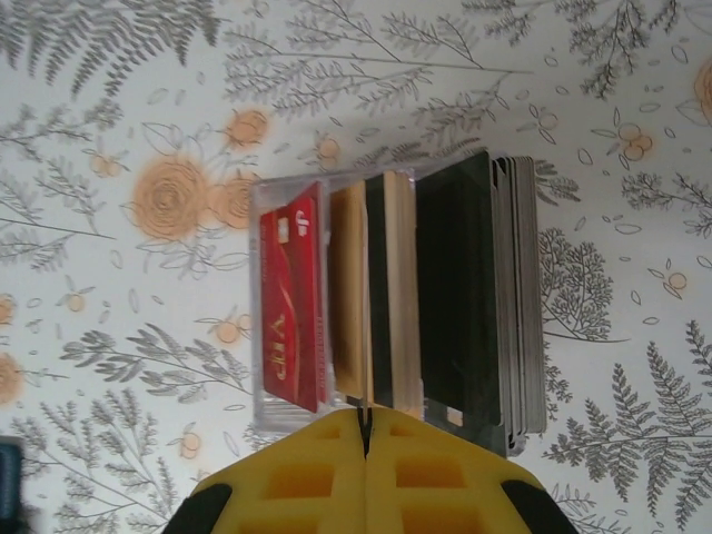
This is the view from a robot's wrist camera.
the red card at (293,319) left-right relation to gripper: Left.
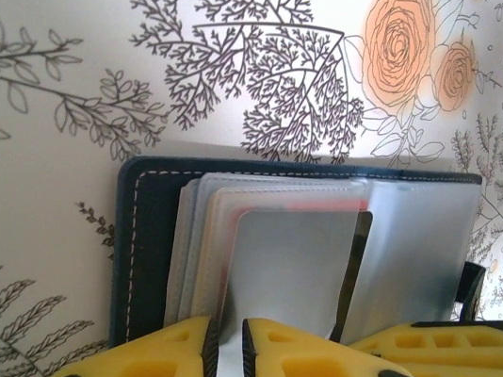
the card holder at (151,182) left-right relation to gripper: Left.
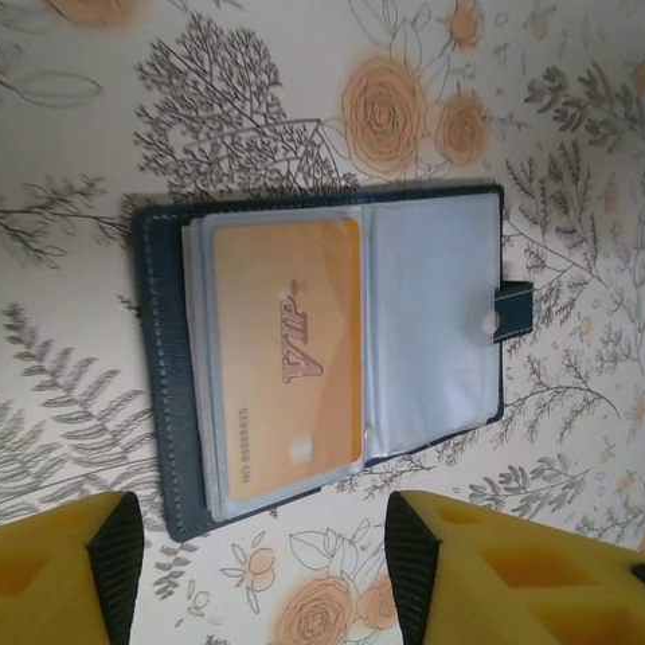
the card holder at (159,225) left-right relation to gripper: Left.
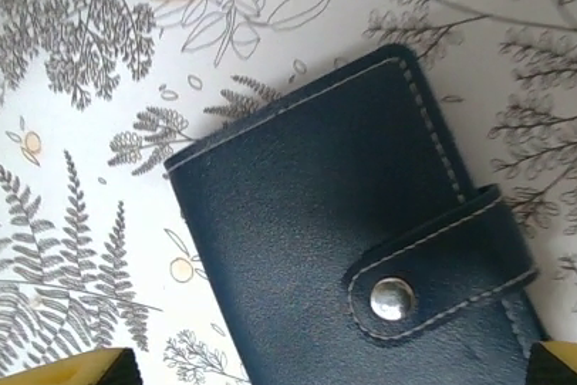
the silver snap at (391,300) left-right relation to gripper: Right.
